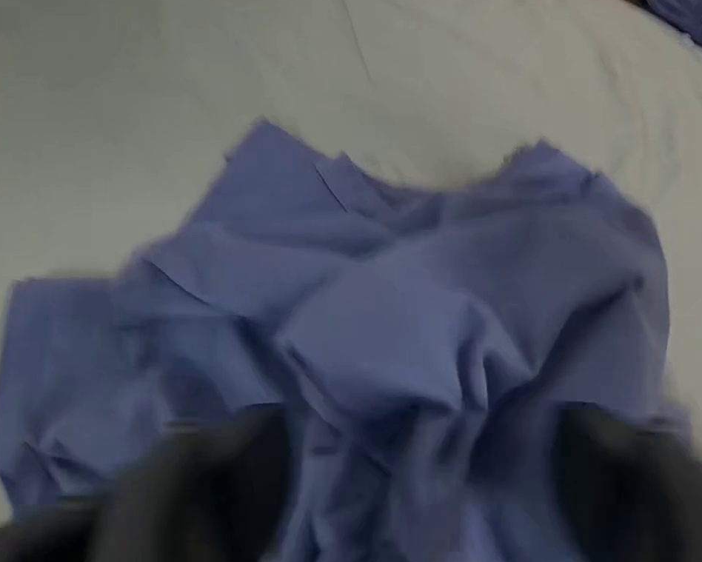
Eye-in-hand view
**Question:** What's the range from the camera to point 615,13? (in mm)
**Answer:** 402mm.

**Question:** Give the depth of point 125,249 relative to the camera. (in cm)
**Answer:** 21.7cm.

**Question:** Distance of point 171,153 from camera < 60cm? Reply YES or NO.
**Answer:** YES.

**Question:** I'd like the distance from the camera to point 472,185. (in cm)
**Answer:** 23.8cm.

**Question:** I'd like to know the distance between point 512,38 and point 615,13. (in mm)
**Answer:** 241mm.

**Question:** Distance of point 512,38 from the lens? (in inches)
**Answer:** 13.1in.

